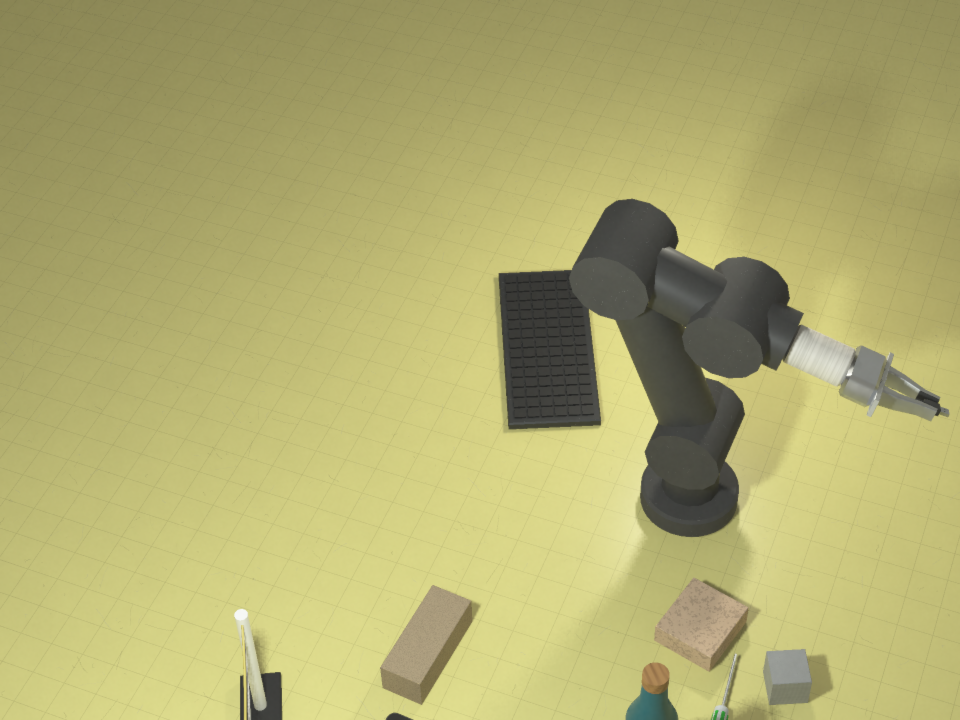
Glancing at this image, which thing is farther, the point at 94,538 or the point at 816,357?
the point at 94,538

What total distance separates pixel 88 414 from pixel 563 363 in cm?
68.2

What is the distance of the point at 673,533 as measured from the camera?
238.0 centimetres

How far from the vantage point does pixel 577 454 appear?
2483mm

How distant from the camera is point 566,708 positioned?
221.1cm

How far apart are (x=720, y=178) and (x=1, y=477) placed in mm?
1199

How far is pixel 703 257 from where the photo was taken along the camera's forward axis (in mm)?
2739

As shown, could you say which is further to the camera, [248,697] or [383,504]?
[383,504]

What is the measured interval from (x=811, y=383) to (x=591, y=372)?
0.31 m

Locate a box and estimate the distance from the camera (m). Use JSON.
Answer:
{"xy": [426, 644], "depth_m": 2.222}

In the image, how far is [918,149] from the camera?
2.89 metres

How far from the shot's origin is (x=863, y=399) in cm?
208.8

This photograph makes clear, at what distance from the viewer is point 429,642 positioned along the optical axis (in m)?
2.22

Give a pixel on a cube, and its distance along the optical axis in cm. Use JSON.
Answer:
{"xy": [787, 677], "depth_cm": 217.8}

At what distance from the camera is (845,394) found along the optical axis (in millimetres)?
2093

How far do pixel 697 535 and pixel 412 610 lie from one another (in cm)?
39.1

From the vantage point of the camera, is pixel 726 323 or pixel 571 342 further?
pixel 571 342

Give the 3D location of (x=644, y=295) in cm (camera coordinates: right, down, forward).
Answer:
(19.2, -7.5, 209.9)

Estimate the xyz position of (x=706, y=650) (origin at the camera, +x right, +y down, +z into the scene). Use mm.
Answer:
(281, 360, 2224)
